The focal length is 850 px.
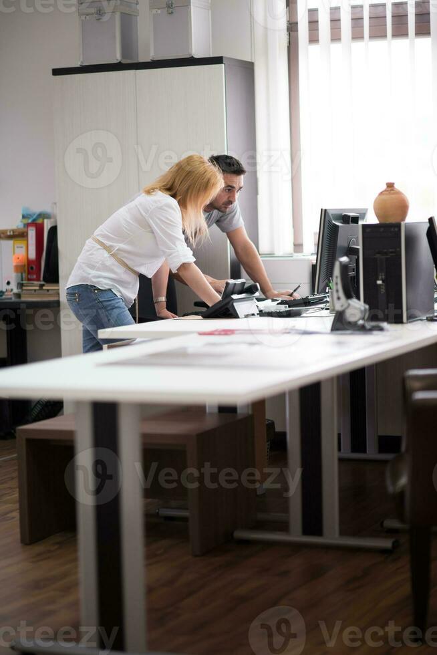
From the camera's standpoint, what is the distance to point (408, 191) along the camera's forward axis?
15.6 ft

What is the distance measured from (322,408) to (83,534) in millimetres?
1129

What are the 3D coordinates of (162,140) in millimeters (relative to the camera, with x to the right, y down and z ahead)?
(-318, -1057, 4820)

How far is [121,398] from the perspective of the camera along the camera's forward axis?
5.63ft

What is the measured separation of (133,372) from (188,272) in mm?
1527

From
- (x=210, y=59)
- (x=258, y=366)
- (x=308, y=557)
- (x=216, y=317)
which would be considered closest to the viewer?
(x=258, y=366)

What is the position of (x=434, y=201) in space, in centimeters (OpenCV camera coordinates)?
(119, -69, 469)

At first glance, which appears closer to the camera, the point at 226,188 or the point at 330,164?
the point at 226,188

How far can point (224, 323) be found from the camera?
10.5ft

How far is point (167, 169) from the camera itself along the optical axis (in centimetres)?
482

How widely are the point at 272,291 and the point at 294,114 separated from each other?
4.13 ft

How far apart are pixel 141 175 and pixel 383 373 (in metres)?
1.75

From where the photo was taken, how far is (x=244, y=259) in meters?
4.49

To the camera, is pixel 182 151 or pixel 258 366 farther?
pixel 182 151

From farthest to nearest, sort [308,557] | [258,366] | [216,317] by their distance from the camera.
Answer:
[216,317], [308,557], [258,366]

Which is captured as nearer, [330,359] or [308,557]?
[330,359]

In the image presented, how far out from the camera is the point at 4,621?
8.03 feet

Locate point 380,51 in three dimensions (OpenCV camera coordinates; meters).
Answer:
(0.91, -1.54, 4.78)

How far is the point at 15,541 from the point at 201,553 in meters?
0.73

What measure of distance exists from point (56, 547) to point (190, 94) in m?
2.68

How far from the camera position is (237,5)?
16.7 ft

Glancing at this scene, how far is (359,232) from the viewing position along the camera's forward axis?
3158 mm

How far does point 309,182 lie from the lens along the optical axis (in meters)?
4.96
